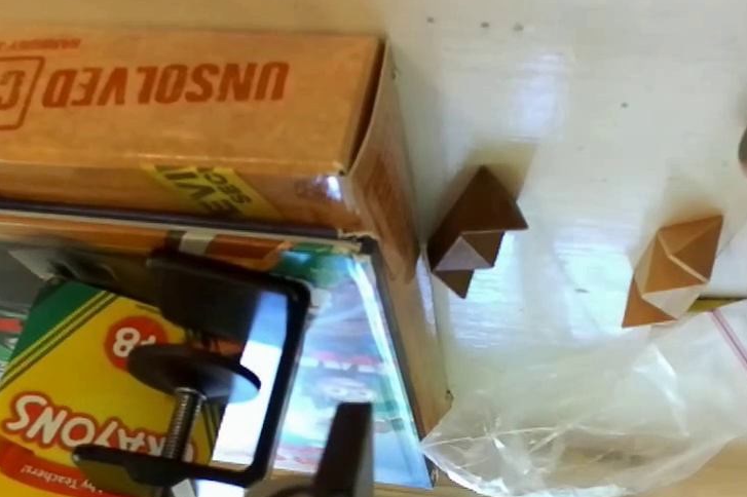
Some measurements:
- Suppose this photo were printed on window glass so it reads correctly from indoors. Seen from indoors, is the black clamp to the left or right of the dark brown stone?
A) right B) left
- B) left
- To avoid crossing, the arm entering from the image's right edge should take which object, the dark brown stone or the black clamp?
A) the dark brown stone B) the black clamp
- A) the dark brown stone
